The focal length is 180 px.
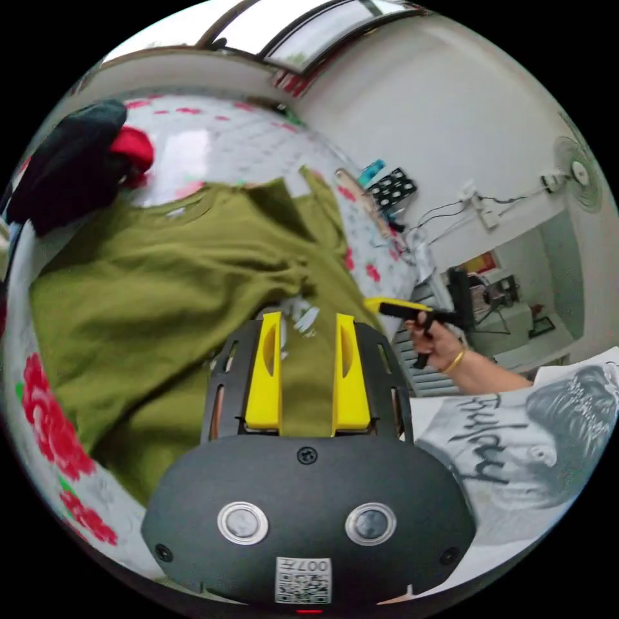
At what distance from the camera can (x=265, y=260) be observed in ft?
0.95

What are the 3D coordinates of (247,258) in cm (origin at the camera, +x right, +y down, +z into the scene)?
(-10.0, -8.9, 26.9)

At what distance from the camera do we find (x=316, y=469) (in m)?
0.04

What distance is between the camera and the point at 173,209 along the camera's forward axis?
228 millimetres

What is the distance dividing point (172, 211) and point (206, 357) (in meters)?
0.25

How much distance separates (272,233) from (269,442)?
1.184 ft

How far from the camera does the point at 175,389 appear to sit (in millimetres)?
172

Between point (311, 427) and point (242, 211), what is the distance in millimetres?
410

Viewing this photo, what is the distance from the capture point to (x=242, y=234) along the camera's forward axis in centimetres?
28.9

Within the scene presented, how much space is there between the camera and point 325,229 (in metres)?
0.53

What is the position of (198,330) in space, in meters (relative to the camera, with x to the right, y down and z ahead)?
(-0.146, 0.020, 0.208)

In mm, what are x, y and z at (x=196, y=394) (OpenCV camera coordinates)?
(-144, 100, 189)

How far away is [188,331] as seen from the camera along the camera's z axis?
0.20 meters

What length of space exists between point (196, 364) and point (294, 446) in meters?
0.21

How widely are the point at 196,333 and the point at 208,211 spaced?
22.1 centimetres

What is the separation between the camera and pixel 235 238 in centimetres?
27.7

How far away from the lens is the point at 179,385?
7.02 inches

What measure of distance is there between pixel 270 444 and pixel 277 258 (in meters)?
0.30
